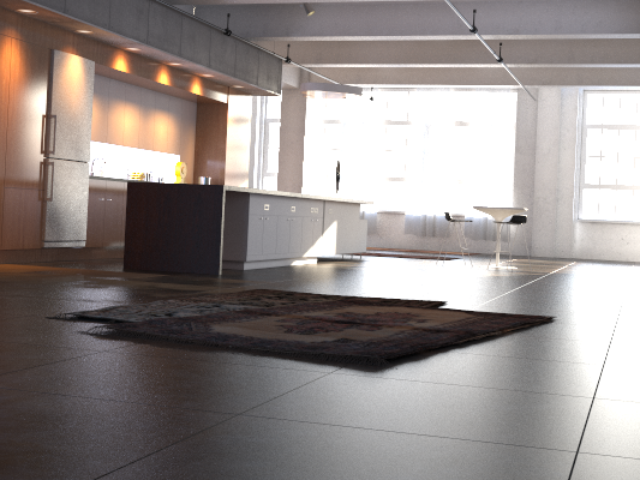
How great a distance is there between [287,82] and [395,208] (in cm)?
476

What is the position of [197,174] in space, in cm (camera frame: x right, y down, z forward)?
(-201, -107, 1735)

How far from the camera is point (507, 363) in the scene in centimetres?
528

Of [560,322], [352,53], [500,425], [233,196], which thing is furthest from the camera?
[352,53]

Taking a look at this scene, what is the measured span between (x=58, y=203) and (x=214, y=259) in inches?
86.3

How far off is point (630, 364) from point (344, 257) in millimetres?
12530

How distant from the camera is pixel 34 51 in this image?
1165 cm

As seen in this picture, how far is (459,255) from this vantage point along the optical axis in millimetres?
22310

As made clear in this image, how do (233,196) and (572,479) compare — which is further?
(233,196)

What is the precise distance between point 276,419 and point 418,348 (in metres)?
1.95

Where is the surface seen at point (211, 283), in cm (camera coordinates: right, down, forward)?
(-101, 41, 991)

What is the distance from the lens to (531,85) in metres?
21.2

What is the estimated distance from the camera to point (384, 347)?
17.7 feet

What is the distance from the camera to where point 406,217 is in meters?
24.5

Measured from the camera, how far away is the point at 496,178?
24.1 m

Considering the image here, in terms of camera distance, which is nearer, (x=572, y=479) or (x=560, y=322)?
(x=572, y=479)

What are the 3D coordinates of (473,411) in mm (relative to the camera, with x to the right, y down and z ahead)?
(556, 618, 3891)

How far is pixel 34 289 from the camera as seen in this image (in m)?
8.25

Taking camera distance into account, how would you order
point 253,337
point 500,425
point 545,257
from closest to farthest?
point 500,425
point 253,337
point 545,257

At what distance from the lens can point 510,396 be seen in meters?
4.26

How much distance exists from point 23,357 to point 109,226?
29.7 ft

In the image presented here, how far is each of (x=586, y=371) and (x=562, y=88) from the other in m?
17.0

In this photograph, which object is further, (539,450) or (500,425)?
(500,425)
